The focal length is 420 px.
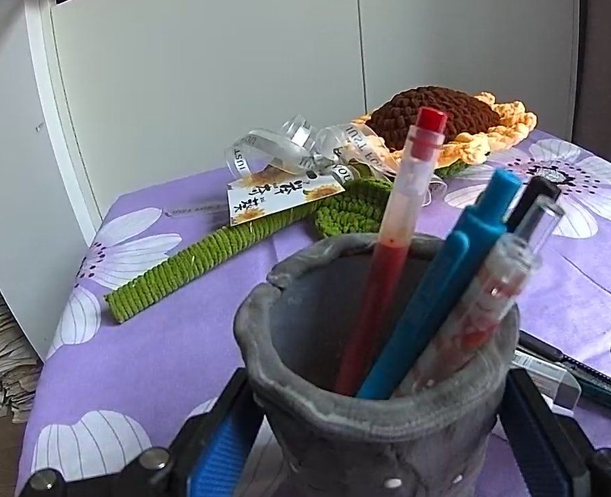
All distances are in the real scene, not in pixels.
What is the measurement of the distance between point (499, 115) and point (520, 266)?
0.368 metres

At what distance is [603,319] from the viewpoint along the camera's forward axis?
196 mm

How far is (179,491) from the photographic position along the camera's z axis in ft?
0.229

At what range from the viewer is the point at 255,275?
296 mm

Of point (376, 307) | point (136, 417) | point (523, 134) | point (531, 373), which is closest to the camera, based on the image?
point (376, 307)

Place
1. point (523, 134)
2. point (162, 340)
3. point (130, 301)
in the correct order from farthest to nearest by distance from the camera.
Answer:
point (523, 134)
point (130, 301)
point (162, 340)

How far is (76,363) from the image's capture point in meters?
0.241

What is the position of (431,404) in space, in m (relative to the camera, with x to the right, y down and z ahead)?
(0.023, 0.030, 0.073)

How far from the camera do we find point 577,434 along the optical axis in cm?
7.0

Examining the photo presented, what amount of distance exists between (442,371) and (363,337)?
38mm

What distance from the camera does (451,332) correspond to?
0.266 feet

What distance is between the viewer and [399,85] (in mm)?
712

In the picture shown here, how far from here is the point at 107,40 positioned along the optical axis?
562mm

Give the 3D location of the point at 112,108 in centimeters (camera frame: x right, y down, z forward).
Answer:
(-33.1, -23.1, 61.8)

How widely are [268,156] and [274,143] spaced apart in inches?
0.87

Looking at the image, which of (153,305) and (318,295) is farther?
(153,305)

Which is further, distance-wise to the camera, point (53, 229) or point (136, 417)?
point (53, 229)

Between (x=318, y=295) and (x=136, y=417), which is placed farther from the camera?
(x=136, y=417)

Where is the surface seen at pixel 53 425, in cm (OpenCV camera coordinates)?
(-15.4, 9.8, 19.7)

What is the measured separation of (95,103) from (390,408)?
2.313 feet

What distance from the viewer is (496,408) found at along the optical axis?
0.089 metres

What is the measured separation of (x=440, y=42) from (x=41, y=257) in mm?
820

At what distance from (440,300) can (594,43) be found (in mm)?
1028
